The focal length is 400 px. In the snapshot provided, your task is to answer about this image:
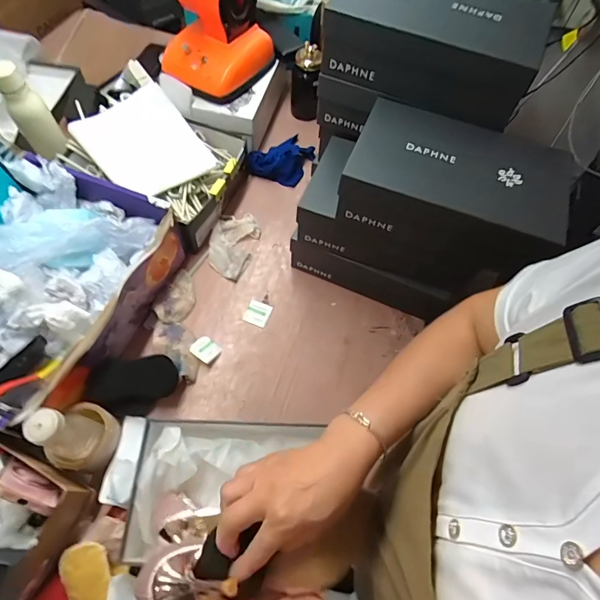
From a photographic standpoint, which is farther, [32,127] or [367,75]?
[32,127]

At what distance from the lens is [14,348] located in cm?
61.7

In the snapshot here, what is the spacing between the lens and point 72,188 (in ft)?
2.282

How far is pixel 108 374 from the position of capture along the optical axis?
614 millimetres

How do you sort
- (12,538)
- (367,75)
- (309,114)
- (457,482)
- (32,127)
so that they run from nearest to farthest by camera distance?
(457,482) < (12,538) < (367,75) < (32,127) < (309,114)

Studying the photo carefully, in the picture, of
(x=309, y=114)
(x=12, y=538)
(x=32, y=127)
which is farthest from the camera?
(x=309, y=114)

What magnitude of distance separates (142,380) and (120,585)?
266mm

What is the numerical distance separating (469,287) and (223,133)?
23.63 inches

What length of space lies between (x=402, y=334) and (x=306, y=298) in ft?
0.633

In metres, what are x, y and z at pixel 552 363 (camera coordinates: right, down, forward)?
(0.162, 0.041, 0.256)

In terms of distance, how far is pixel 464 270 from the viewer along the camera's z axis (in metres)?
0.597

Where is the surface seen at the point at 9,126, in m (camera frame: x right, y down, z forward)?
(-0.590, -0.353, 0.814)

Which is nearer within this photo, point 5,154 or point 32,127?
point 5,154

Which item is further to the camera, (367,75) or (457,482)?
(367,75)

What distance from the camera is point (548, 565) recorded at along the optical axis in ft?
0.694

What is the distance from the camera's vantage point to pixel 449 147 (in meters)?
0.570

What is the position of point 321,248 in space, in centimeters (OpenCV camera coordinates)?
(3.7, -9.2, 70.8)

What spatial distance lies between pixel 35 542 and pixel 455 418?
1.621 ft

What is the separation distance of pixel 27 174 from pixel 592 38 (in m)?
1.155

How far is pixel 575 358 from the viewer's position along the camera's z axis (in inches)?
9.65

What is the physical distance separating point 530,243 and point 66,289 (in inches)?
27.08

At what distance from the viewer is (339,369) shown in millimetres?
712

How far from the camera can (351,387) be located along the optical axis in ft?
2.300
